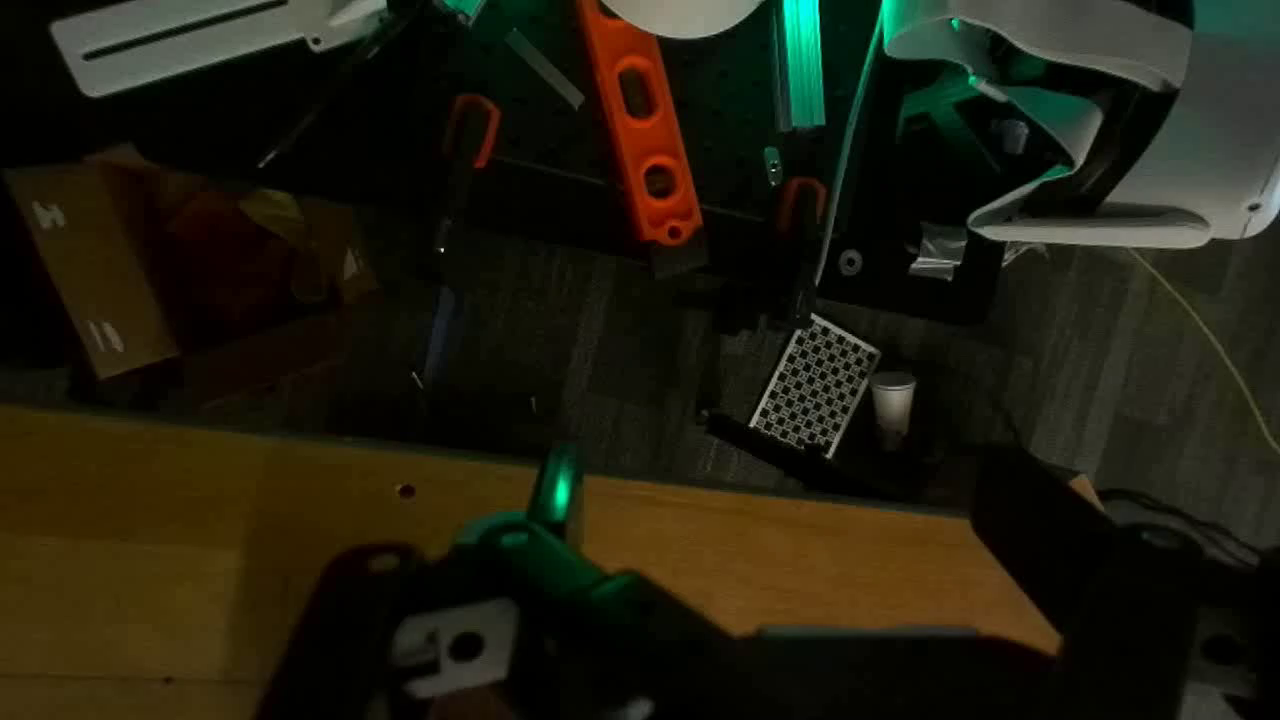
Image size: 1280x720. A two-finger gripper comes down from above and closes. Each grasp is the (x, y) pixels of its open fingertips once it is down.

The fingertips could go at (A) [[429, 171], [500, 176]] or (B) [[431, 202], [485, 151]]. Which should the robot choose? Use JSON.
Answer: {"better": "A", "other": "too_narrow"}

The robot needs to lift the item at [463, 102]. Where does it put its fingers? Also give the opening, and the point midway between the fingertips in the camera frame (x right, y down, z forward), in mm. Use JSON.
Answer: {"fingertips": [[411, 152], [505, 186]], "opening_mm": 61, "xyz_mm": [-117, -124, 465]}

